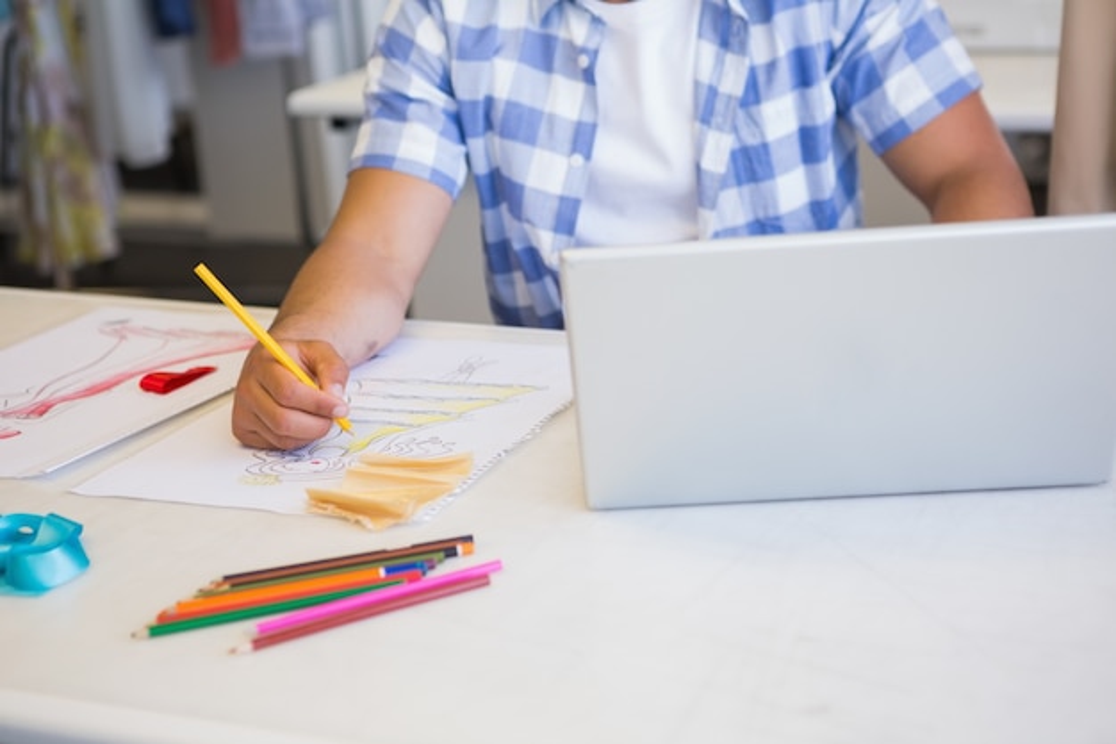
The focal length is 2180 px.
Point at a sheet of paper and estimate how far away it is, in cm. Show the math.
Position in the image: (382, 413)
Edges: (79, 491), (567, 370)
Size in pixels = √((567 − 79)² + (491 − 370)²) = 503 px
True size ≈ 35.5 cm
Depth = focal length × true size ÷ size in pixels = 2180 × 35.5 ÷ 503 = 153.9 cm
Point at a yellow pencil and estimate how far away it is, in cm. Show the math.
Position in the image: (259, 332)
Edges: (196, 266), (352, 432)
Size in pixels = √((352 − 196)² + (432 − 266)²) = 228 px
True size ≈ 15.5 cm
Depth = focal length × true size ÷ size in pixels = 2180 × 15.5 ÷ 228 = 148.2 cm
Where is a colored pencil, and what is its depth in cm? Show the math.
Position in the image: (286, 593)
Edges: (157, 618), (421, 571)
Size in pixels = √((421 − 157)² + (618 − 571)²) = 268 px
True size ≈ 15.8 cm
Depth = focal length × true size ÷ size in pixels = 2180 × 15.8 ÷ 268 = 128.5 cm
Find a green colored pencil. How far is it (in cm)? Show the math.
Position in the image: (250, 612)
Edges: (132, 634), (400, 580)
Size in pixels = √((400 − 132)² + (634 − 580)²) = 273 px
True size ≈ 15.9 cm
Depth = focal length × true size ÷ size in pixels = 2180 × 15.9 ÷ 273 = 127.0 cm
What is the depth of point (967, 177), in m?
1.774
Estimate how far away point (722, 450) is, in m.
1.346
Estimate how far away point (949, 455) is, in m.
1.345
